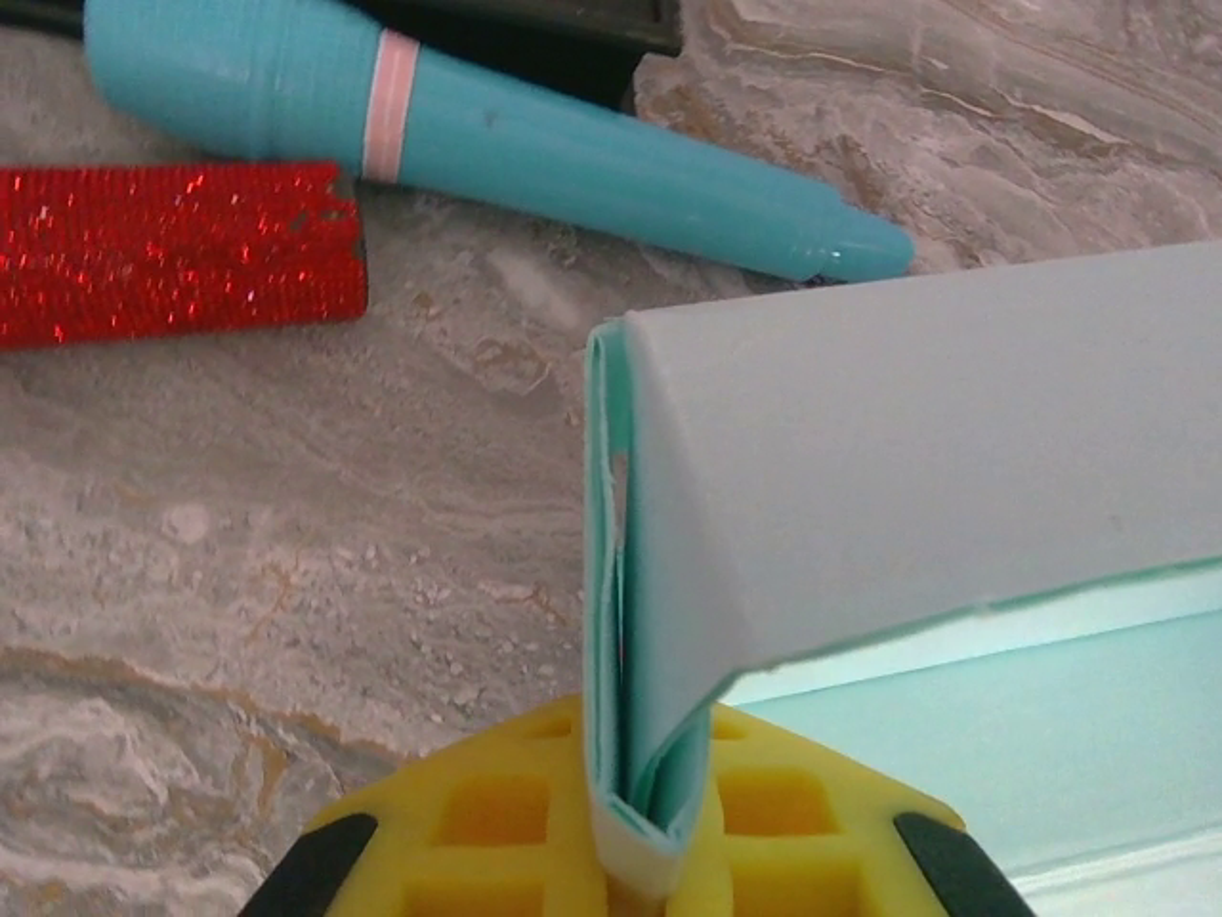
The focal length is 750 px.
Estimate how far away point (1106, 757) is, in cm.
14.3
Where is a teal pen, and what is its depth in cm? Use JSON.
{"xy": [243, 77], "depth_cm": 17.2}
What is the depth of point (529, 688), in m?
0.20
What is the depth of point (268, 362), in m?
0.20
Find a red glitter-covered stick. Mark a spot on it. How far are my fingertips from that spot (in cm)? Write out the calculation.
Where the fingertips would meet: pixel (630, 741), depth ≈ 9.3 cm
Red glitter-covered stick: pixel (149, 249), depth ≈ 15.9 cm
Forward = object depth - fingertip depth = 15.9 - 9.3 = 6.6 cm
Right of the fingertips ≈ -10.3 cm
Down from the fingertips ≈ -8.0 cm
Straight-line distance = √(forward² + right² + down²) = √(6.6² + (-10.3)² + (-8.0)²) = 14.6 cm
